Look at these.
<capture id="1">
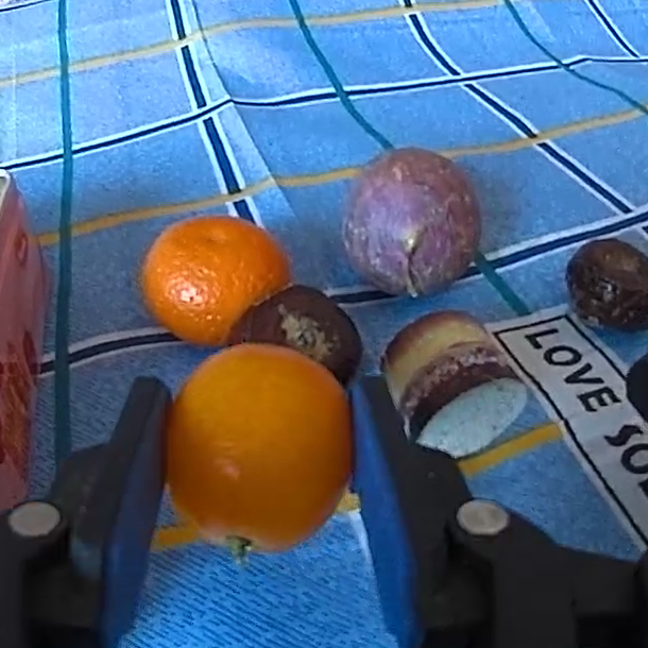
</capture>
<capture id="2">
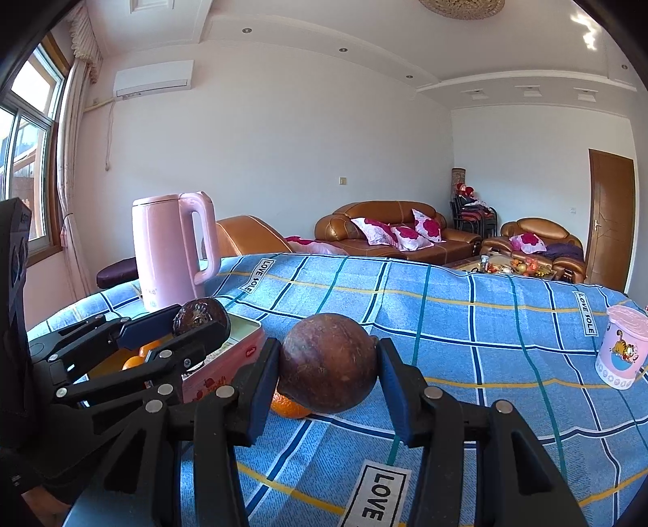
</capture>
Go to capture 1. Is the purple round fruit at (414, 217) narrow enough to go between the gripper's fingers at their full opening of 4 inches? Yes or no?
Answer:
yes
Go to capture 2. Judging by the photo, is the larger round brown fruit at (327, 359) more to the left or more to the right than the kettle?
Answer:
right
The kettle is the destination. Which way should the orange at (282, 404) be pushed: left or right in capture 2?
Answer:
left
